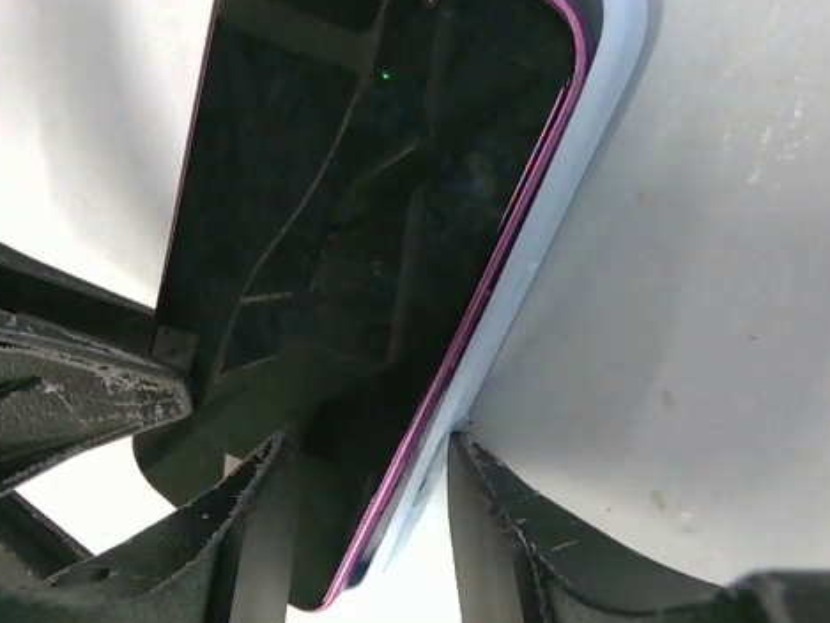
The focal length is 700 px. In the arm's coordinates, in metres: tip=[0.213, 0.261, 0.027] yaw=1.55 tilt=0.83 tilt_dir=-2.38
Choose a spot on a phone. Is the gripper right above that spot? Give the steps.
Phone: at (391, 84)
Going straight down, the gripper lands at: (372, 445)
Gap right in the image ≈ 0.011 m
Gap up in the image ≈ 0.072 m
Image right, in the arm's axes = (cos(yaw), sin(yaw)) = (cos(1.55), sin(1.55)) = (0.021, 1.000)
Image up, in the arm's axes = (-sin(yaw), cos(yaw)) = (-1.000, 0.021)
Move = gap right * image right + gap up * image up = 0.011 * (0.021, 1.000) + 0.072 * (-1.000, 0.021) = (-0.072, 0.013) m
Goal = tip + move = (0.213, 0.261) + (-0.072, 0.013) = (0.141, 0.274) m
Distance to move = sqrt((-0.072)^2 + 0.013^2) = 0.073 m
Lined up (within 0.02 m)? 0.073 >= 0.02, so no
